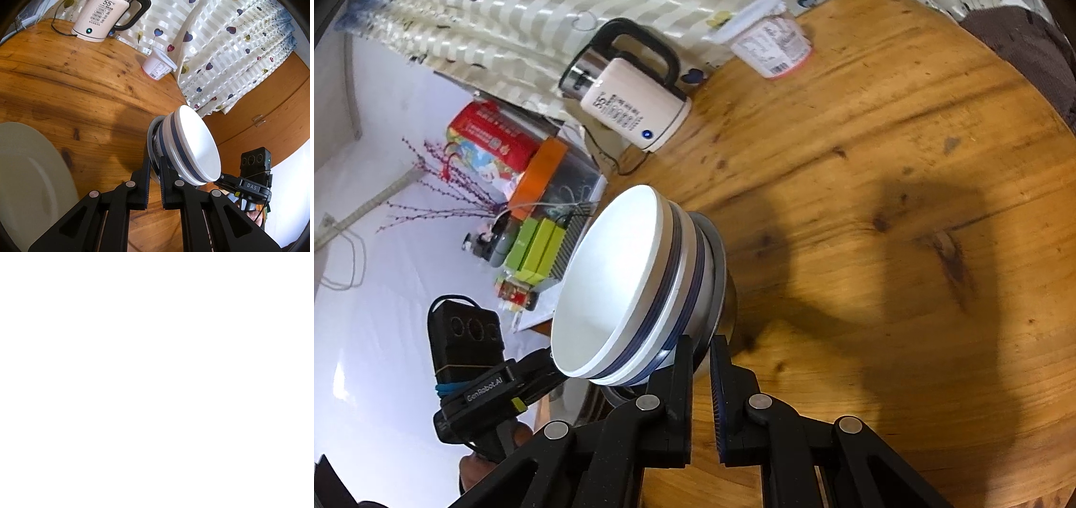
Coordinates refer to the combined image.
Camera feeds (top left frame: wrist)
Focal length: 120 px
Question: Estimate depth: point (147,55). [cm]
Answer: 54.4 cm

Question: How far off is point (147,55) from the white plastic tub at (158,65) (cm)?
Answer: 25.8 cm

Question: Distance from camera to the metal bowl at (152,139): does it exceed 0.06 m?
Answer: yep

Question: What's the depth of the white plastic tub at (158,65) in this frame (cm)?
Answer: 36.3 cm

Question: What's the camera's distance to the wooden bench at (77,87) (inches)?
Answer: 6.9 in

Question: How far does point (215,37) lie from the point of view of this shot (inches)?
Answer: 15.8 in

